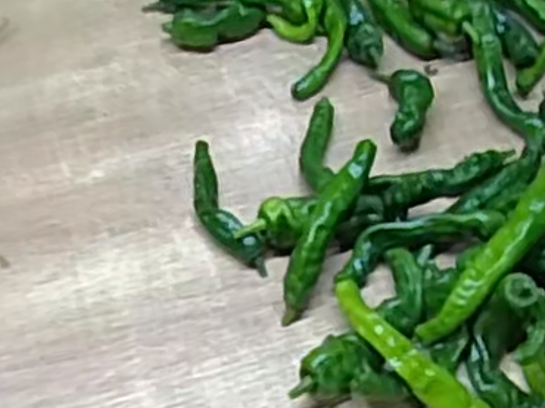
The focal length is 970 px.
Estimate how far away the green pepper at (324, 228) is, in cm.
64.0
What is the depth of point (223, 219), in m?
0.674
